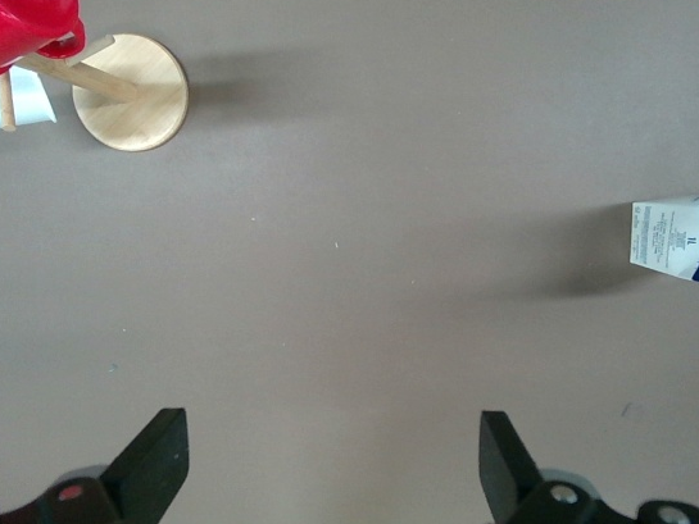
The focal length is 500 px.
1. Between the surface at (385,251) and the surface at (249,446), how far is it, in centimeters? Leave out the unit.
29
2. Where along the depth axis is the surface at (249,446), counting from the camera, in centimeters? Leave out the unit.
62
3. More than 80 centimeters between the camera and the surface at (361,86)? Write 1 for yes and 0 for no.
0
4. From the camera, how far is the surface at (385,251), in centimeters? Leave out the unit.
57
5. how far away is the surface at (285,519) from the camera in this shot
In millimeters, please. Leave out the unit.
635
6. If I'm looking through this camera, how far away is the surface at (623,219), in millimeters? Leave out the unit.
557
